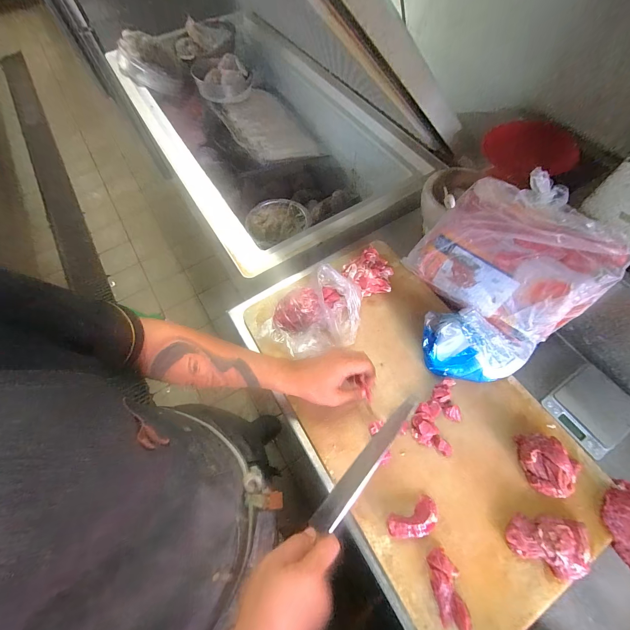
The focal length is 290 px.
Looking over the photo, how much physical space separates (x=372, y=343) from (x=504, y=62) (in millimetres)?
890

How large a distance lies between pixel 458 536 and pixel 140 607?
39.5 centimetres

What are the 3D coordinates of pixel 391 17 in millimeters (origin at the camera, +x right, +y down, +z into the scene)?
(112, -437, 430)

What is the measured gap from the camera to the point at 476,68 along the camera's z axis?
834mm

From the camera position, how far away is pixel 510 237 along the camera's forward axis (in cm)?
49.0

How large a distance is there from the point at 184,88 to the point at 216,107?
18.3 centimetres

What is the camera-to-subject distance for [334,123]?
1.125m

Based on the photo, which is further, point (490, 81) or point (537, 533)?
point (490, 81)

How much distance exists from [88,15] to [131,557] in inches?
72.29

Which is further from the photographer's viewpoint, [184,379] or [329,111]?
[329,111]

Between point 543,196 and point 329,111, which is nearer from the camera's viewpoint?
point 543,196

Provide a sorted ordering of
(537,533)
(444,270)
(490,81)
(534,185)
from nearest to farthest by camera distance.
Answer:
(537,533) < (534,185) < (444,270) < (490,81)

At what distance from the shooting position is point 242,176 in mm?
1296

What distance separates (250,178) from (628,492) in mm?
1435

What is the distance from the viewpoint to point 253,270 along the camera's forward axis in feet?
2.277

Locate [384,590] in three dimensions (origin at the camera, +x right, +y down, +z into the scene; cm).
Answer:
(9.5, 37.4, 39.7)

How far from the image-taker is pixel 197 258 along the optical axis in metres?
1.812

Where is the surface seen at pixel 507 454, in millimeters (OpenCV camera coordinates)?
(298, 216, 453)

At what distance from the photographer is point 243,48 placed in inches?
50.33

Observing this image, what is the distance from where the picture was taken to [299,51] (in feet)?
3.618

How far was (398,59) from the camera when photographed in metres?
0.483

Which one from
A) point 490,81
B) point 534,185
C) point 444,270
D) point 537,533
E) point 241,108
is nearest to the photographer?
point 537,533

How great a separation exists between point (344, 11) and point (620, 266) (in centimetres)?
51.4
